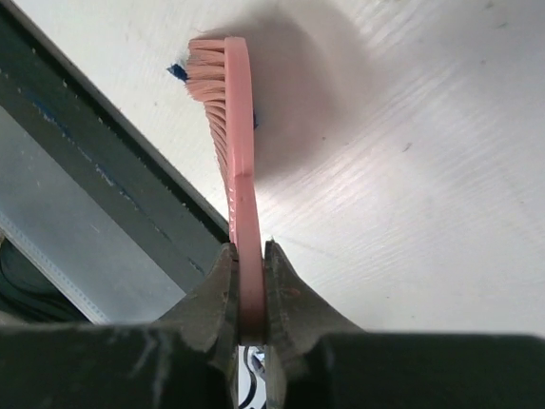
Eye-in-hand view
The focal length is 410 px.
Question: Between point x=231, y=44 and the dark blue scrap at pixel x=178, y=69, which is at greater depth?
Answer: the dark blue scrap at pixel x=178, y=69

Question: distance from camera to point x=480, y=234?
Answer: 22.3 centimeters

Question: Please tell me the depth of point x=392, y=258 as seen from the camera.
Answer: 26.8 centimeters

Question: Calculate the distance from the dark blue scrap at pixel x=178, y=69 to point x=275, y=38.
Answer: 8.1 centimeters

Question: What's the 3D distance point x=461, y=198 to point x=285, y=146?
Answer: 10.6 centimeters

Question: Would you say point x=275, y=38 is behind point x=38, y=275, depth-wise, from the camera's view?
Answer: no

Question: Please compute the straight-line distance between point x=231, y=44 and point x=480, y=234.
Answer: 16.3 centimeters

